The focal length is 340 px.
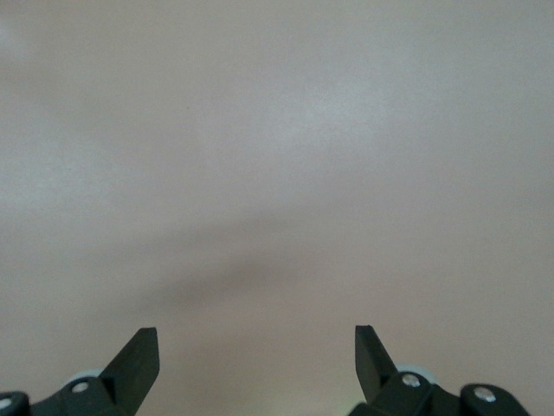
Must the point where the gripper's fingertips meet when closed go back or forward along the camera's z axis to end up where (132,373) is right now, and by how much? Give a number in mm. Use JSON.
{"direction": "back", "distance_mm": 40}

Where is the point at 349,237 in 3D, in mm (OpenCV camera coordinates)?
(130, 53, 625)

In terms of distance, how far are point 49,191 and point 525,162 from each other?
86.9 centimetres

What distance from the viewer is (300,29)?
567 millimetres

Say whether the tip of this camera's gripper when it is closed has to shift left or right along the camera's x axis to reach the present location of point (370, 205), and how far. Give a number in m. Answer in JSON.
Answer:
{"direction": "right", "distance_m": 0.177}

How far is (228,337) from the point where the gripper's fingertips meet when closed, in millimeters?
536

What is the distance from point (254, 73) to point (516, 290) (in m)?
0.634

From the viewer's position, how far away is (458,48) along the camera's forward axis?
567 millimetres

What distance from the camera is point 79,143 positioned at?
603mm

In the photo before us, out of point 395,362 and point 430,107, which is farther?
point 395,362

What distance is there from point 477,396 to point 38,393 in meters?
0.861

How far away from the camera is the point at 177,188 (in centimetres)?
61.4

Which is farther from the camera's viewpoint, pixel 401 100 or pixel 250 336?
pixel 250 336

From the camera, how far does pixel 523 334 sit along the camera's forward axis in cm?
64.7

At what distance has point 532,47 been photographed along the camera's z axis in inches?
22.16

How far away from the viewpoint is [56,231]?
24.76 inches

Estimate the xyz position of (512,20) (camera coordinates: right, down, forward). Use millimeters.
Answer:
(392, -317, 557)

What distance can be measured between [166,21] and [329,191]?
40.9cm

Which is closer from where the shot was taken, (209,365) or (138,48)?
(138,48)

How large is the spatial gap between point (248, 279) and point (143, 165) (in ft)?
0.944

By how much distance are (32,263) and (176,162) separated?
1.134ft

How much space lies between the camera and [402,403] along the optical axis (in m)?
0.095

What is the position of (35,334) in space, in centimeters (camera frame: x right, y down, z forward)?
(-48.4, 24.8, 66.0)

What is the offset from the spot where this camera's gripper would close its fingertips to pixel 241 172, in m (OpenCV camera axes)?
(-0.057, -0.127, 0.445)

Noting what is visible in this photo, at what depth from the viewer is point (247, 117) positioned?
59.4 centimetres
